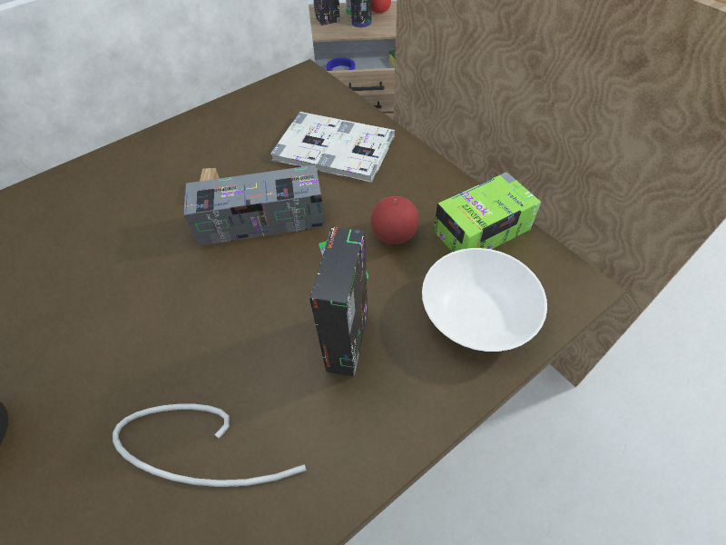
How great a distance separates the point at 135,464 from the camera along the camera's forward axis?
1.701 feet

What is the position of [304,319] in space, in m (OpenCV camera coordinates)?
(-0.080, 0.064, 0.630)

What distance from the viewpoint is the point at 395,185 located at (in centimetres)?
77.7

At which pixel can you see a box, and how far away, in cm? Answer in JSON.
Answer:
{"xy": [341, 300], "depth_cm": 44.2}

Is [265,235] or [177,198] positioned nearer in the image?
[265,235]

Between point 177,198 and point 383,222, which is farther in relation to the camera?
point 177,198

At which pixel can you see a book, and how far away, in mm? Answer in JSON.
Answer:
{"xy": [334, 146], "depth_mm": 819}

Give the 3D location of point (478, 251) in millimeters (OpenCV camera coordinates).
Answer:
(160, -30, 640)

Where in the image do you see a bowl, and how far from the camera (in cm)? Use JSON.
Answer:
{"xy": [485, 300], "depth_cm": 63.4}

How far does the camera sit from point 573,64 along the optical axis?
2.684 feet

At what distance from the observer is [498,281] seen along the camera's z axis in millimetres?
643

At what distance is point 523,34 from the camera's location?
0.866 m

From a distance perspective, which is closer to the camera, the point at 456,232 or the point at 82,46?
the point at 456,232

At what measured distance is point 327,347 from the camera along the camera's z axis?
0.525 metres

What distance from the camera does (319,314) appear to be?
46.7 centimetres

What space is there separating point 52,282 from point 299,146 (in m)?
0.441

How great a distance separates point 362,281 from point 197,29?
61.5cm

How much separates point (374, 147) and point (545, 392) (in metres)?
0.894

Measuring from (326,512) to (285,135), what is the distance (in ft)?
2.038

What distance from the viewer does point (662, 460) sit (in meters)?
1.190
